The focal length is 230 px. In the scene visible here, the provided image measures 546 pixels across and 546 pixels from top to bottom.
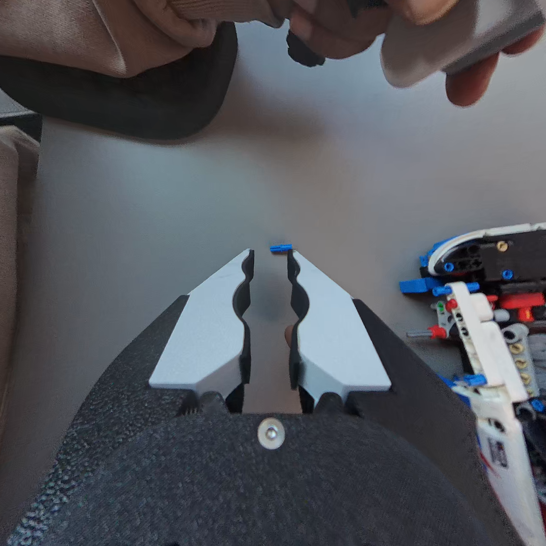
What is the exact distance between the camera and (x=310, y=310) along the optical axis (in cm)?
8.8

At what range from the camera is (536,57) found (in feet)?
0.585

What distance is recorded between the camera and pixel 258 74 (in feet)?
0.601

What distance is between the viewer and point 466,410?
12.3 centimetres

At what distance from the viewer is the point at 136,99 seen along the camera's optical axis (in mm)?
169

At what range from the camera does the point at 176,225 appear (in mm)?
174

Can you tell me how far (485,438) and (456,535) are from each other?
0.393 ft

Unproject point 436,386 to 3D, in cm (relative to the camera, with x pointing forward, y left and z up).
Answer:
(6.3, -4.5, -3.1)

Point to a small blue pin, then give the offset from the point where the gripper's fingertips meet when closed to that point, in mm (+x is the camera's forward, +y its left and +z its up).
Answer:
(281, 248), offset (12, -6, 3)

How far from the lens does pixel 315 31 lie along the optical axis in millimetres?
116

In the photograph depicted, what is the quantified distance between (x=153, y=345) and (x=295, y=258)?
3.01 inches

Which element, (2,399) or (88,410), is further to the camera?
(2,399)

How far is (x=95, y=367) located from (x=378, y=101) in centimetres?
29.1

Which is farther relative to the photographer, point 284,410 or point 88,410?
point 284,410

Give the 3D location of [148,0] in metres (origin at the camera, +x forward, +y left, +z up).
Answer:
(0.127, 0.069, 0.151)

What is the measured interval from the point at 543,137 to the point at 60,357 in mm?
392

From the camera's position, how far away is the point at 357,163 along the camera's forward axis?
175mm

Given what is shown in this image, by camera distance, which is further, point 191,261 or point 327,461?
point 191,261
